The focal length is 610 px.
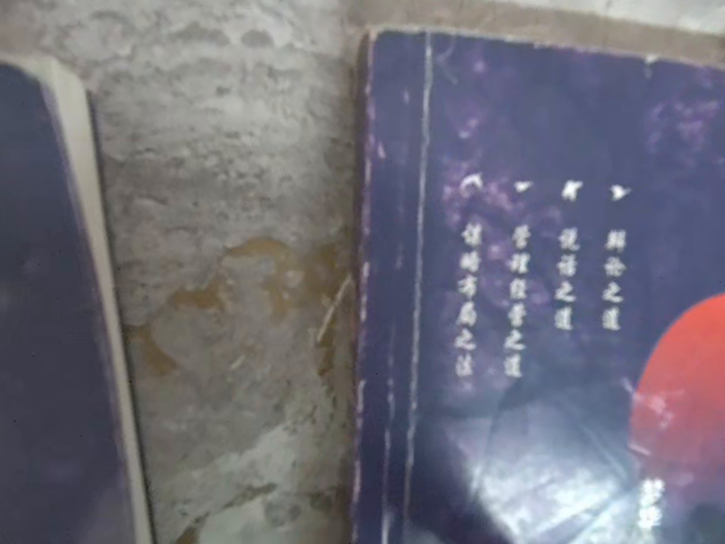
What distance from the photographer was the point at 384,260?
3.52 inches

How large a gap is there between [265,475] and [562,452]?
0.157 ft

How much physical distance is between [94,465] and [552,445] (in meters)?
0.069

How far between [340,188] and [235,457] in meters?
0.043

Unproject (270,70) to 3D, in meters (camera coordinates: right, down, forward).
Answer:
(-0.014, -0.028, 0.092)

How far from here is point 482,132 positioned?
0.295ft

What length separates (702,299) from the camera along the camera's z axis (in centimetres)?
9.9

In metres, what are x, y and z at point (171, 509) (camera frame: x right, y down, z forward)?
(-0.029, 0.035, 0.095)

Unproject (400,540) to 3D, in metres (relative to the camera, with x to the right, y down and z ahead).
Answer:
(0.006, 0.040, 0.094)

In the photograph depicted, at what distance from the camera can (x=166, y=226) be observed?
9.1 cm

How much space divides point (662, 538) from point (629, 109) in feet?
0.225

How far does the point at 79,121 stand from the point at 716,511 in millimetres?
119

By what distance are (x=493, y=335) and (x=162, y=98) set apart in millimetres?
59

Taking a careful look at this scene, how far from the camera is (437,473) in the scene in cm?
9.3

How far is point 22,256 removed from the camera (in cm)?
8.3

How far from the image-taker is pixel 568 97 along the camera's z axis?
92 mm

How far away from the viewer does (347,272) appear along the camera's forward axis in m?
0.097

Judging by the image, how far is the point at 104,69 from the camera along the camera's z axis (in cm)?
8.8
